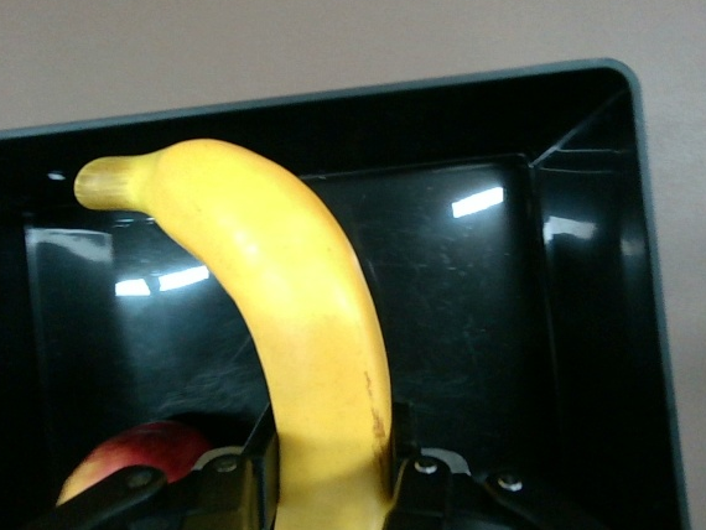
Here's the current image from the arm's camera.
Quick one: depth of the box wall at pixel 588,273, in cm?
roughly 22 centimetres
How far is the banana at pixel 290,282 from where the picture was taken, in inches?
roughly 5 inches
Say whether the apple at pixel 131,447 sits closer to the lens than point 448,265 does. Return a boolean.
true
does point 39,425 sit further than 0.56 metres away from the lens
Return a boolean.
false
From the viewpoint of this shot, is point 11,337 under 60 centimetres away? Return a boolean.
true
